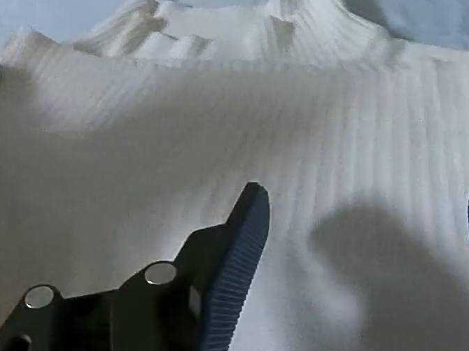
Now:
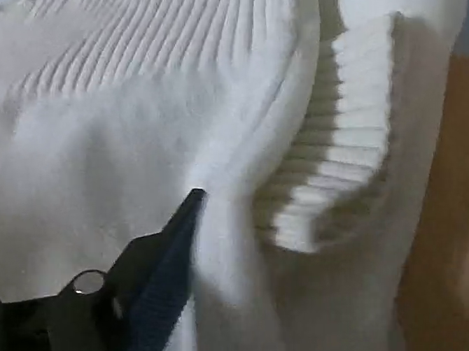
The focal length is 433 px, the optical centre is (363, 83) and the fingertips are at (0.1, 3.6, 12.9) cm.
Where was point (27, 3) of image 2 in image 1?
[124, 54]
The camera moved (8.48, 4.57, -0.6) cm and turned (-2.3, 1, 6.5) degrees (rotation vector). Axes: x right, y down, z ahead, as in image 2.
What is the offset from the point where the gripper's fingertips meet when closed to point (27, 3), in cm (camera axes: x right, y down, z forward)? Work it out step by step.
Same point in image 1: (124, 54)
Lens distortion: too large to triangulate
Depth ≈ 22.3 cm
Right of the camera ≈ -22.6 cm
Down from the camera ≈ -5.4 cm
From the fingertips = (right, down, depth) − fingertips = (-22.6, -5.4, 22.3) − (0.1, 3.6, 12.9) = (-22.7, -9.0, 9.4) cm
Between the fingers? no
